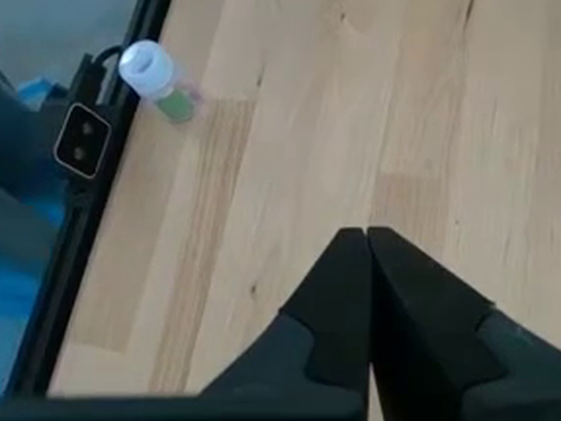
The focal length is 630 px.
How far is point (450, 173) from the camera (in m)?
0.392
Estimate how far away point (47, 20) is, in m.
1.714
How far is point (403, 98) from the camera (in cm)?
42.1
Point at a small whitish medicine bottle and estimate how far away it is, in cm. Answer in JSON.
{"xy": [147, 65], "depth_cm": 41.9}
